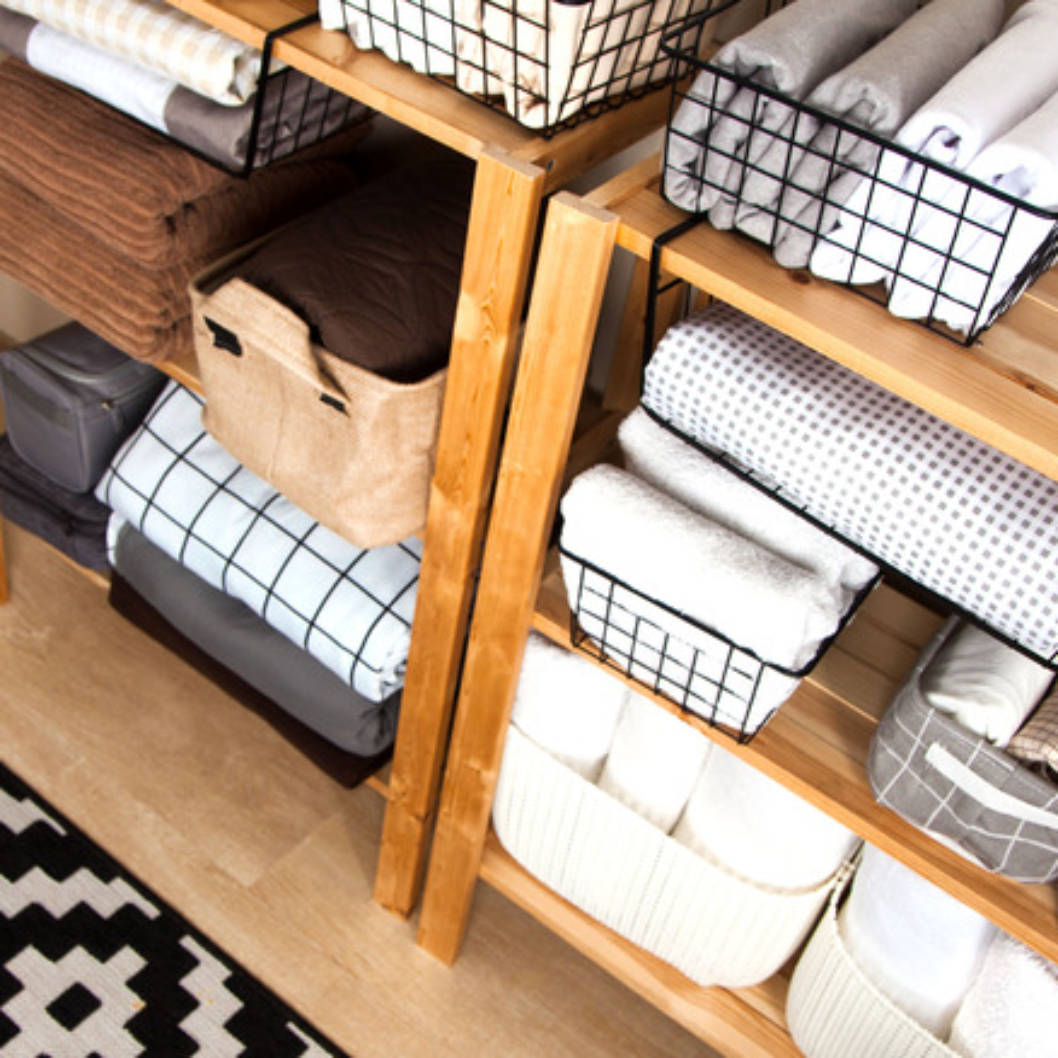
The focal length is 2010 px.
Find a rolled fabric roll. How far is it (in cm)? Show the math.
Location: (735, 503)
Opposite edges: (619, 431), (868, 583)
Size in the image = √((868 − 619)² + (583 − 431)²) = 292 px
Real size ≈ 24.1 cm
Depth = focal length × real size / size in the image = 2010 × 24.1 / 292 = 165.9 cm
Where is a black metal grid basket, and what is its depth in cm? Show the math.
Location: (679, 650)
Opposite edges: (573, 605), (786, 696)
Size in the image = √((786 − 573)² + (696 − 605)²) = 232 px
Real size ≈ 19.3 cm
Depth = focal length × real size / size in the image = 2010 × 19.3 / 232 = 167.2 cm
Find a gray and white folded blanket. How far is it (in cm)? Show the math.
Location: (266, 547)
Opposite edges: (126, 440), (407, 655)
Size in the image = √((407 − 126)² + (655 − 440)²) = 354 px
Real size ≈ 36.6 cm
Depth = focal length × real size / size in the image = 2010 × 36.6 / 354 = 207.8 cm
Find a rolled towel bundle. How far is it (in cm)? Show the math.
Location: (699, 566)
Opposite edges: (564, 496), (829, 636)
Size in the image = √((829 − 564)² + (636 − 496)²) = 300 px
Real size ≈ 24.2 cm
Depth = focal length × real size / size in the image = 2010 × 24.2 / 300 = 162.1 cm
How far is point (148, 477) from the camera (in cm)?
213.9
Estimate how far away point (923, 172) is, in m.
1.380
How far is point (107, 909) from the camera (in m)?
2.134
